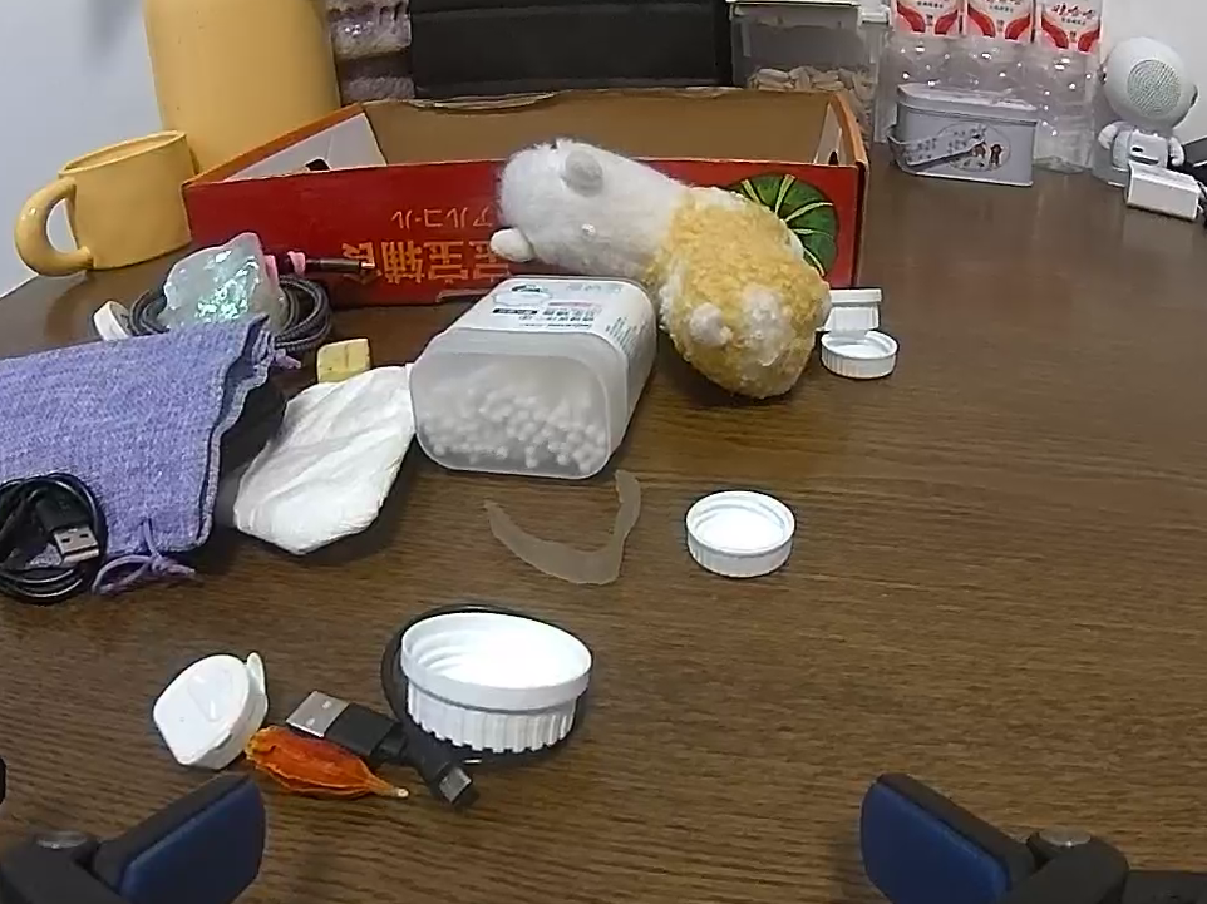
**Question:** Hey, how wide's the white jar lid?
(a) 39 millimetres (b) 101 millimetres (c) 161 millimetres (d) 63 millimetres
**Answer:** (a)

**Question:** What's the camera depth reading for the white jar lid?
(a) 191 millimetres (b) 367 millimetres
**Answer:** (a)

